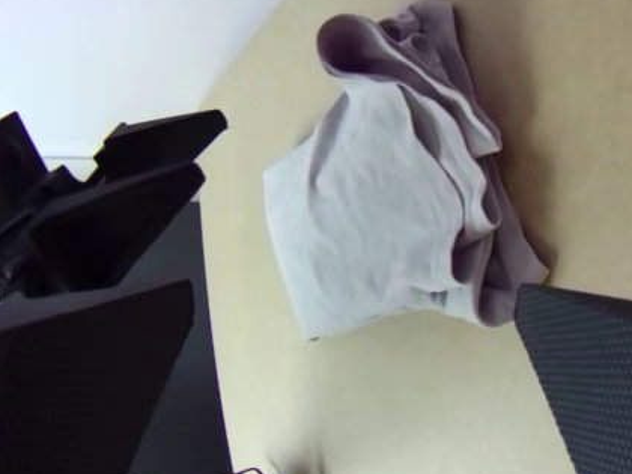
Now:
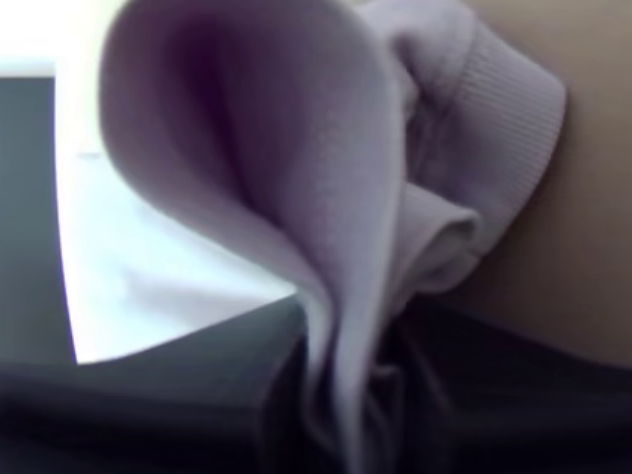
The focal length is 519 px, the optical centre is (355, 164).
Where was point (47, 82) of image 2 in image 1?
hidden
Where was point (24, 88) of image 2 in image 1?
hidden
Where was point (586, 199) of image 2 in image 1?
out of view
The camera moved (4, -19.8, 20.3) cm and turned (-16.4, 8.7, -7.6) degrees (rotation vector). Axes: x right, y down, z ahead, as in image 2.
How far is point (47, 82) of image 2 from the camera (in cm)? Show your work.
Match in image 1: hidden, so can't triangulate
Depth ≈ 148.6 cm
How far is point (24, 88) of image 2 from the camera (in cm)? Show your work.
Match in image 1: hidden, so can't triangulate
Depth ≈ 143.6 cm
